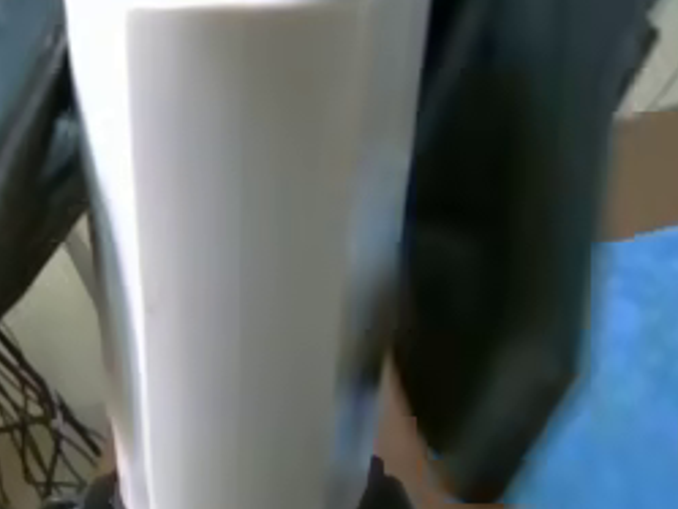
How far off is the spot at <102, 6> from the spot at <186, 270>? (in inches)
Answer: 0.7 in
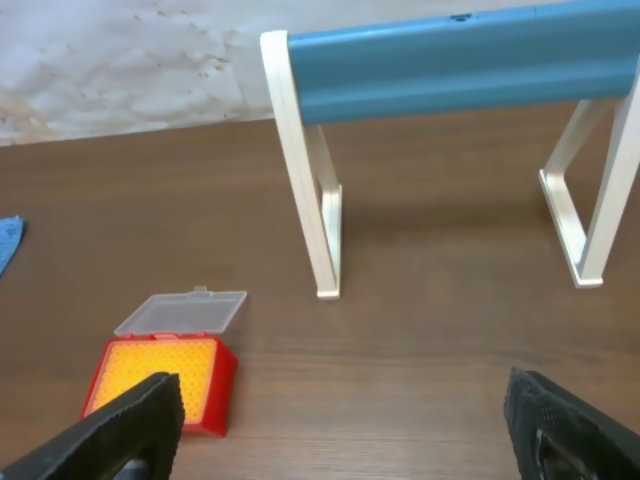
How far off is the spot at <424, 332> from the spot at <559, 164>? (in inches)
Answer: 10.2 in
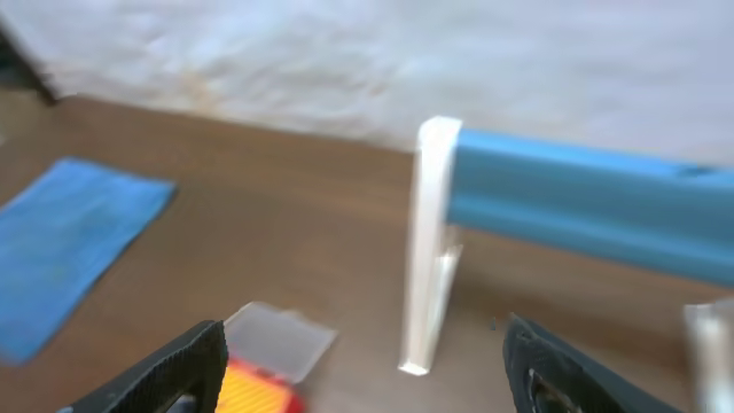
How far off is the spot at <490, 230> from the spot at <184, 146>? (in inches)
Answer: 25.2 in
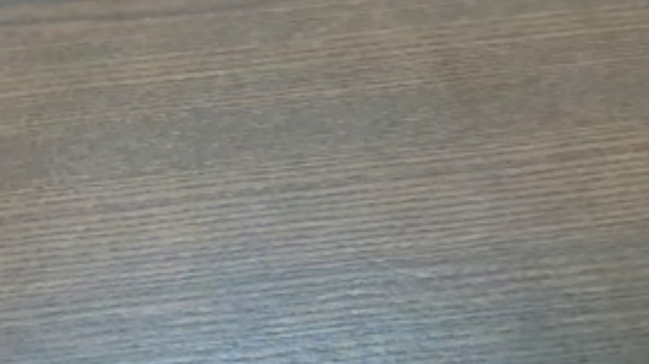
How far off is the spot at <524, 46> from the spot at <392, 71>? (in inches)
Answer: 1.8 in
